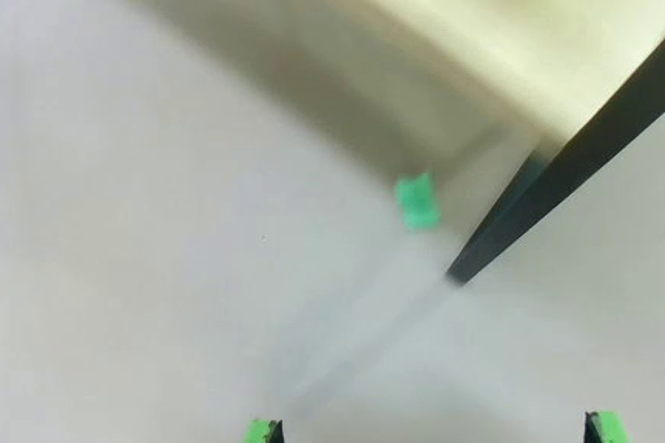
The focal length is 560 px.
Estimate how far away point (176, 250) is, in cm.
28.2
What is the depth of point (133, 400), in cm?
26.5
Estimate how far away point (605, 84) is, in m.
0.146
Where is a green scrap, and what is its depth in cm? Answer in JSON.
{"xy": [415, 192], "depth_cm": 30.2}
